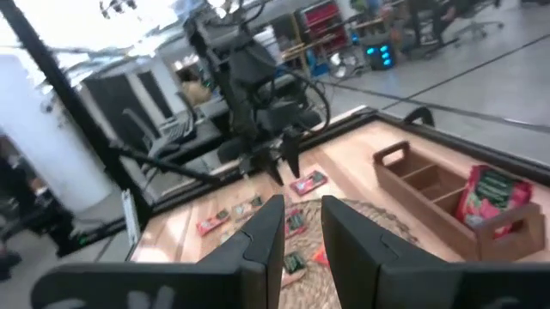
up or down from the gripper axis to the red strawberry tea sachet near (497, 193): down
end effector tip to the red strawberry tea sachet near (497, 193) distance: 32.0 cm
